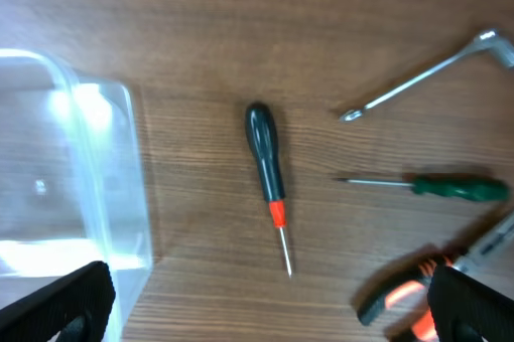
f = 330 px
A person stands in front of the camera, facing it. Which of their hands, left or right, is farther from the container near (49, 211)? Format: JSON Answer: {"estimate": "left"}
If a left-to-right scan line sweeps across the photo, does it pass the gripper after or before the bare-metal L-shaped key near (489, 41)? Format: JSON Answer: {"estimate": "before"}
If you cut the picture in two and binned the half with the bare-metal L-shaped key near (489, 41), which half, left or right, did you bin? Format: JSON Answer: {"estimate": "right"}
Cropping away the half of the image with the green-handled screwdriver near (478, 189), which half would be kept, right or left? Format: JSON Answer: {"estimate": "left"}
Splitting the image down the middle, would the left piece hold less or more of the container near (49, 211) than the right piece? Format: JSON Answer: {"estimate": "more"}
